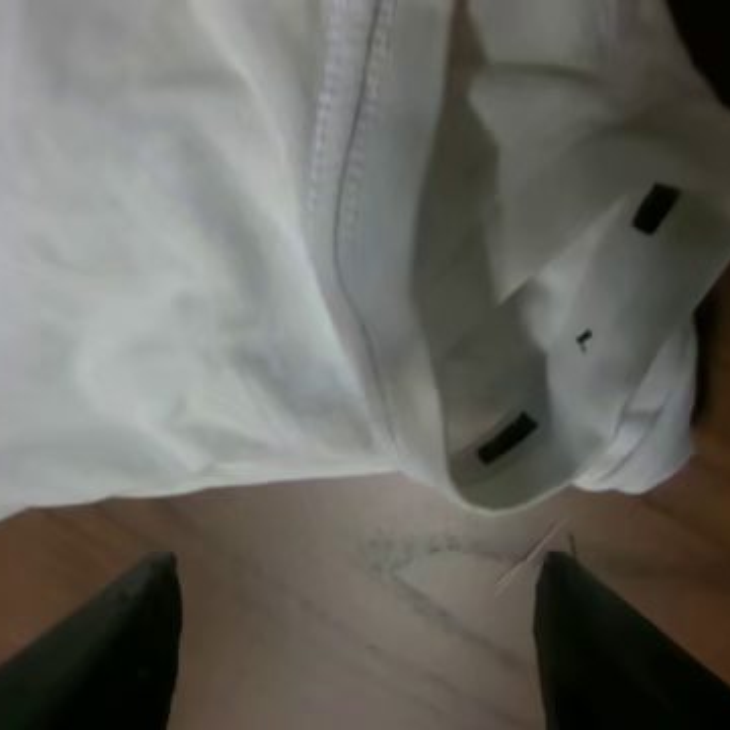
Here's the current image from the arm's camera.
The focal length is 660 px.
Fingers up or down in cam image for the shirt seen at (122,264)	up
L/R of the shirt w.r.t. gripper	left
gripper advance to level with the shirt	6.0 cm
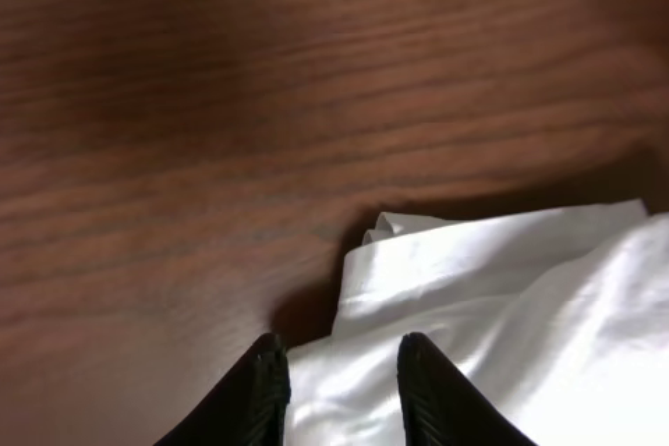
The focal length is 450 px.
L/R of the white cloth seen at (565,308) w.r.t. gripper	right
gripper advance to level with the white cloth seen at (565,308)	6.8 cm
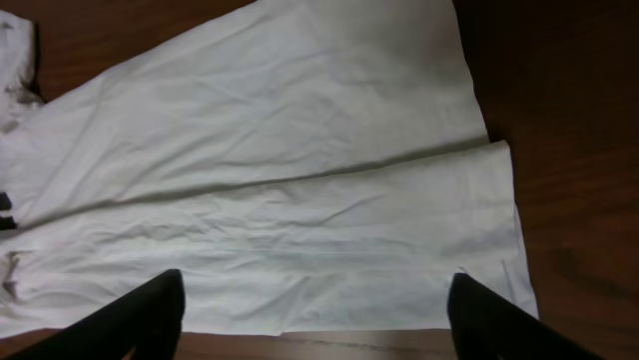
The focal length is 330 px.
L/R of the hem seen at (302,184) w.r.t. gripper	left
gripper advance to level with the hem seen at (302,184)	16.9 cm
